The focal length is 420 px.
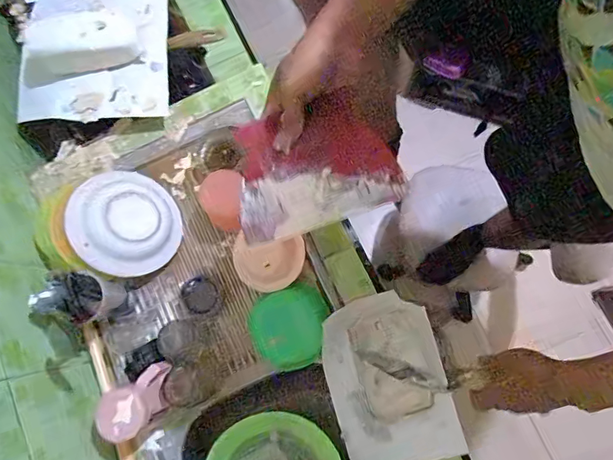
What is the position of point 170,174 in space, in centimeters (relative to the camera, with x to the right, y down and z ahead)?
(-28.9, -11.8, 88.8)

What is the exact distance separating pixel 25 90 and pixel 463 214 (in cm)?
120.0

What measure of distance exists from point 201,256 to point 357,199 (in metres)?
0.507

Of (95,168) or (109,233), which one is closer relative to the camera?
(109,233)

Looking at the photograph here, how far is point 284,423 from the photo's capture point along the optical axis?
76.4 centimetres

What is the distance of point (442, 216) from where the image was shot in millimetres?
1331

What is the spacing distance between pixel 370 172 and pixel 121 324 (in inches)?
22.98

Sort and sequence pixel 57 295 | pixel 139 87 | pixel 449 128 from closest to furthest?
1. pixel 57 295
2. pixel 139 87
3. pixel 449 128

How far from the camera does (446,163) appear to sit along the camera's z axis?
1.311 metres

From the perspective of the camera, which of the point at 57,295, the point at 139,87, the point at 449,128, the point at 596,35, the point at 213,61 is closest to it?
the point at 596,35

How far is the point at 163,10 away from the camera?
0.897 meters

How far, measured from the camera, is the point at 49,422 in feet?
2.196

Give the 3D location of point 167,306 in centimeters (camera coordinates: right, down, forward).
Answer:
(-27.4, 15.1, 82.3)

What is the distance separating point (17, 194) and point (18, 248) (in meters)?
0.122

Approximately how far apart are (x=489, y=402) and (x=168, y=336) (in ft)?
1.765

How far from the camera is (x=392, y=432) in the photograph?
2.548ft

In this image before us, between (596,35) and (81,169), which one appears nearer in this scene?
(596,35)

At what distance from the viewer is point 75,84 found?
2.851 feet

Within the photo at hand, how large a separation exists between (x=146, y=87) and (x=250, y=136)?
24.2 centimetres

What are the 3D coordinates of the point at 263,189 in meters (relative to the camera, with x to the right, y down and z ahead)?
(-0.046, -0.043, 0.440)

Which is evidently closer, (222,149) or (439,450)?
(439,450)

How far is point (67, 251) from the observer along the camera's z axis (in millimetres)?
793

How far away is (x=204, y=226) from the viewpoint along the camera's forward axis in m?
0.855
